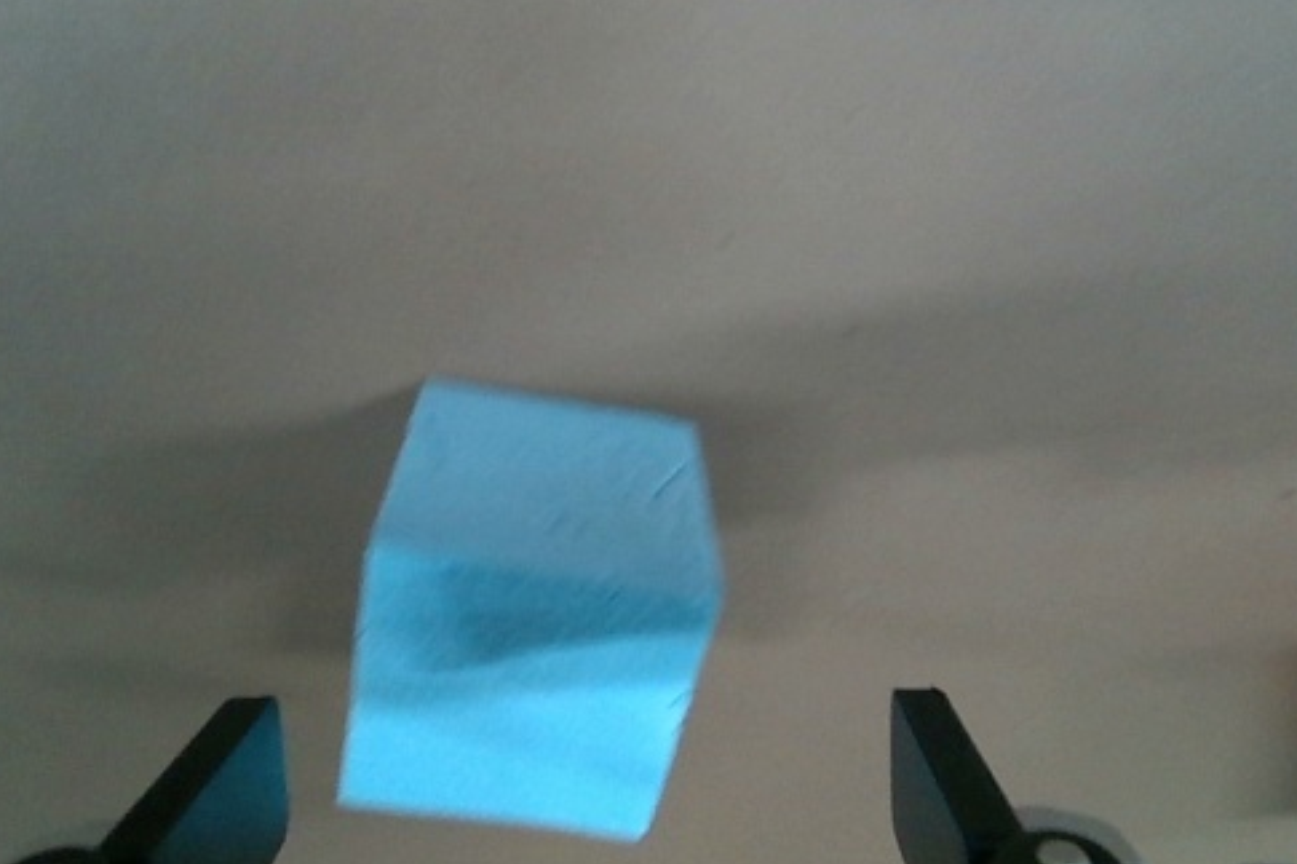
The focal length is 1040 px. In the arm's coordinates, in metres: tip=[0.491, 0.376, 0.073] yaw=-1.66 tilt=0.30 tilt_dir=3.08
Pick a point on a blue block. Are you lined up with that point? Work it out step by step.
Blue block: at (538, 611)
Going straight down, the gripper lands at: (589, 690)
Gap right in the picture: about -0.007 m
Gap up in the picture: about 0.015 m
Picture right, in the arm's axes = (cos(yaw), sin(yaw)) = (cos(-1.66), sin(-1.66)) = (-0.089, -0.996)
Picture up, in the arm's axes = (-sin(yaw), cos(yaw)) = (0.996, -0.089)
Move = gap right * picture right + gap up * picture up = -0.007 * (-0.089, -0.996) + 0.015 * (0.996, -0.089) = (0.016, 0.006) m
New position = tip + move = (0.491, 0.376) + (0.016, 0.006) = (0.507, 0.382) m
Length of the move = sqrt(0.016^2 + 0.006^2) = 0.017 m
Lined up (within 0.02 m)? 0.017 < 0.02, so yes
